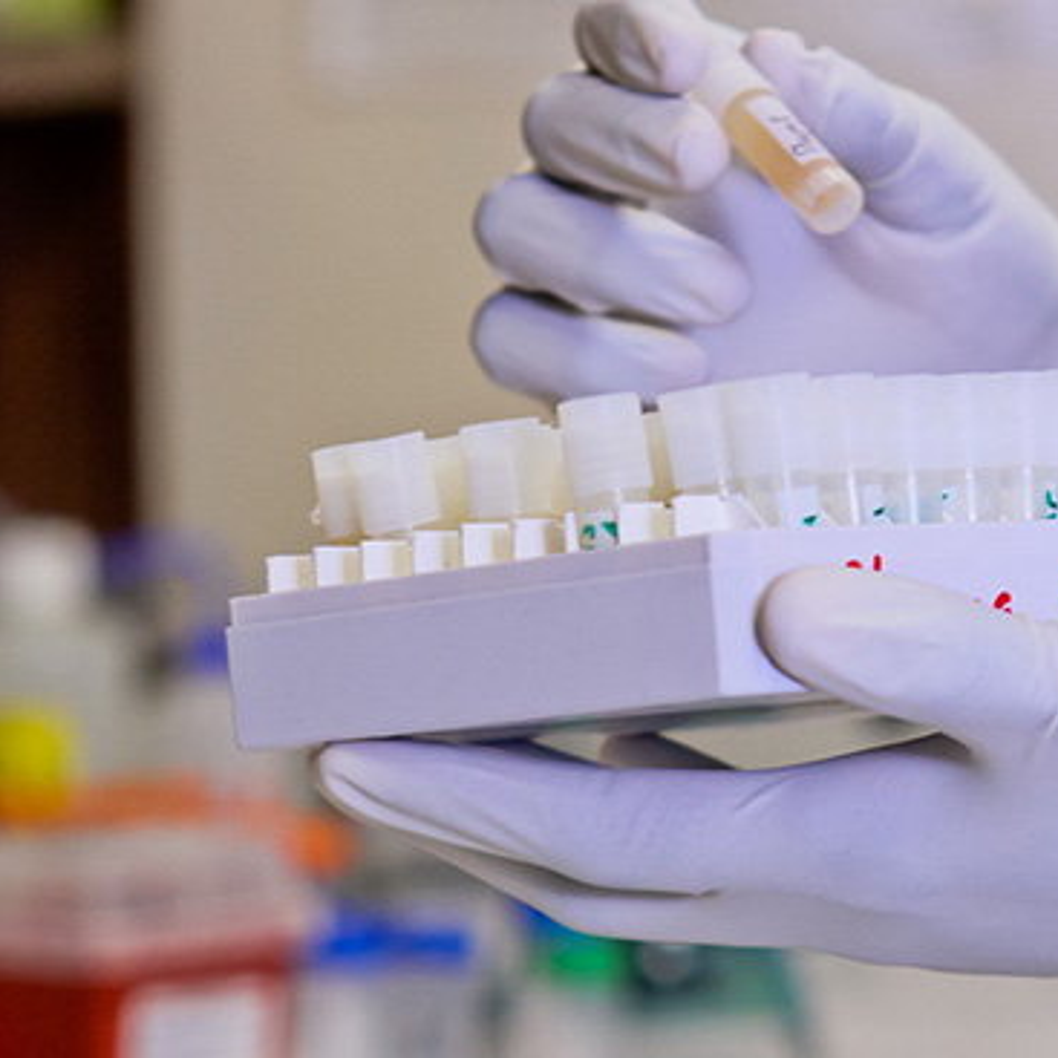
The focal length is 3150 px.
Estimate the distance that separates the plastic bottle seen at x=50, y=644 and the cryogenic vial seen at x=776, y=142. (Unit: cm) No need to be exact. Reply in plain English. The vector from the plastic bottle seen at x=50, y=644 to the cryogenic vial seen at x=776, y=142 has a length of 58 cm.
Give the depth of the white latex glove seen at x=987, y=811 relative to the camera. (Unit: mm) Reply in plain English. Measured from the camera, the white latex glove seen at x=987, y=811 is 525 mm away.
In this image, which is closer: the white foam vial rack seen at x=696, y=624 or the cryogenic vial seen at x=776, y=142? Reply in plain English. Of the white foam vial rack seen at x=696, y=624 and the cryogenic vial seen at x=776, y=142, the shallower in depth is the white foam vial rack.
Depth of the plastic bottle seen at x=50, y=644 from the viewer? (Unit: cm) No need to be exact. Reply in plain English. From the lens, the plastic bottle seen at x=50, y=644 is about 110 cm away.
